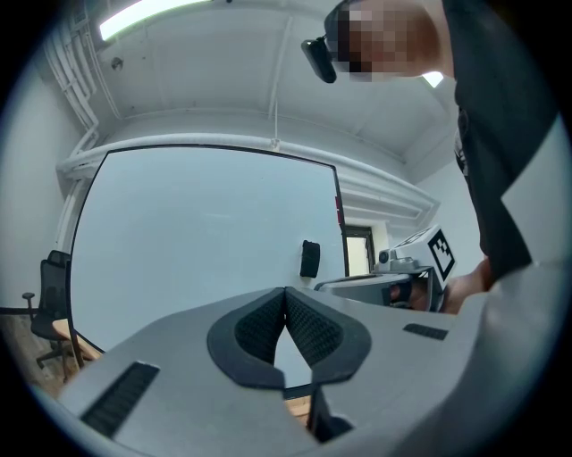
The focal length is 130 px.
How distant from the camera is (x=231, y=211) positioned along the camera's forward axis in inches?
16.89

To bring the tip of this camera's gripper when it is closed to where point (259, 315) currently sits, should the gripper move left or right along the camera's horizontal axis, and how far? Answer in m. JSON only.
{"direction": "left", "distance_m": 0.024}

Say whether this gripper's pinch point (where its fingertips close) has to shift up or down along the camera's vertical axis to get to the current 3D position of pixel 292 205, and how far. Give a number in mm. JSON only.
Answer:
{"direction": "up", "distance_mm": 132}

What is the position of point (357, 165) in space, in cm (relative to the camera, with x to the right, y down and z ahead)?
(60.0, -52.1, 100.6)

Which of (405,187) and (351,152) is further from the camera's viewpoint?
(351,152)

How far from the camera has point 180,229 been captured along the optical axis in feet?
1.21

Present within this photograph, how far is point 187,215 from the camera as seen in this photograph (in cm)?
38.6

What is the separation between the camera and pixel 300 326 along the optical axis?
8.0cm

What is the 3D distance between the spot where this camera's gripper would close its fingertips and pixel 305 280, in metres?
0.34

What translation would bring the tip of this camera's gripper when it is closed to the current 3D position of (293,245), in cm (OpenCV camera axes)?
(1.8, 1.1, 33.9)

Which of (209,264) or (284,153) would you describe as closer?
(209,264)

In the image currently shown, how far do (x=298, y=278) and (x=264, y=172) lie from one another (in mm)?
412

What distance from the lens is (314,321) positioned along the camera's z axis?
0.07 meters

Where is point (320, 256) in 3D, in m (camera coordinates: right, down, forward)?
(0.121, 0.105, 0.461)

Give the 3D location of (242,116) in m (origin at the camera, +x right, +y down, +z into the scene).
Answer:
(-0.593, -1.518, 1.496)

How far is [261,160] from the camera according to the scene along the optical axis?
0.52 metres

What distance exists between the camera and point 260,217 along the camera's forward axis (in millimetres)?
449

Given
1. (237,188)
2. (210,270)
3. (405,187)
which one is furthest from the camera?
(405,187)

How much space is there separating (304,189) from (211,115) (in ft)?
6.49

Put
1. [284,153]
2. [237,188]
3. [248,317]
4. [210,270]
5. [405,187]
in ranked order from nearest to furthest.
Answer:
1. [248,317]
2. [210,270]
3. [237,188]
4. [284,153]
5. [405,187]

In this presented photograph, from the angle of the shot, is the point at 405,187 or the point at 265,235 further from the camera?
the point at 405,187

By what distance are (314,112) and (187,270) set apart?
2.31 m

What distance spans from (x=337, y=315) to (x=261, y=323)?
0.05 metres

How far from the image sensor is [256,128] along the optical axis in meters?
1.48

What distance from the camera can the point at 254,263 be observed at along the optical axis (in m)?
0.40

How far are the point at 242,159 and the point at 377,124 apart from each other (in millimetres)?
2481

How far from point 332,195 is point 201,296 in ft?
1.98
